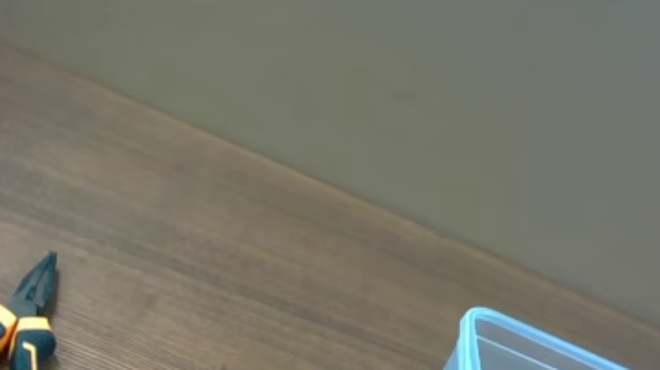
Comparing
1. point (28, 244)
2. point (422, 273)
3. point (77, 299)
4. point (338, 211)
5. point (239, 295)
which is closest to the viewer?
point (77, 299)

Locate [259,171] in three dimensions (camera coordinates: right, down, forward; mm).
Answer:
(-72, -13, 595)

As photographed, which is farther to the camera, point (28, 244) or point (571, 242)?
point (571, 242)

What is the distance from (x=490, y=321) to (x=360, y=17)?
35.9 cm

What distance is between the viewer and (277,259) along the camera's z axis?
1.538ft

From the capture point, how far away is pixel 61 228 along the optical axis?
0.39 meters

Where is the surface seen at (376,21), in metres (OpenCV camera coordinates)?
(0.043, -0.155, 0.578)

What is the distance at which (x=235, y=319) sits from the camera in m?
0.38

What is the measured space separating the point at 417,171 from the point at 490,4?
17.5 centimetres

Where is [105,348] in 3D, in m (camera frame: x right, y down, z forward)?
(-0.123, 0.090, 0.315)

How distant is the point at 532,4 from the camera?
56.0cm

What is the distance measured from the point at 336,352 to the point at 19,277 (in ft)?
0.67

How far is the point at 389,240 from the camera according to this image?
58.1cm

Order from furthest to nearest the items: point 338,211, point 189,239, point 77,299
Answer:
1. point 338,211
2. point 189,239
3. point 77,299

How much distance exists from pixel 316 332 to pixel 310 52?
0.30 meters

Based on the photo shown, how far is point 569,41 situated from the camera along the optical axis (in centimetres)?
56.8

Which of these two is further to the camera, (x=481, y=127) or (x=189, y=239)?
(x=481, y=127)

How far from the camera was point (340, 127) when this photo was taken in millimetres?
620

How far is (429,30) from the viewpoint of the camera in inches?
22.68

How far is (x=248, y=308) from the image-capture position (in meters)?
0.40

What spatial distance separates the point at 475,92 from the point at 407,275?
19.5 cm

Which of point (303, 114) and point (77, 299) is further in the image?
point (303, 114)

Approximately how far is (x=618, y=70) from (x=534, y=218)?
0.541 ft
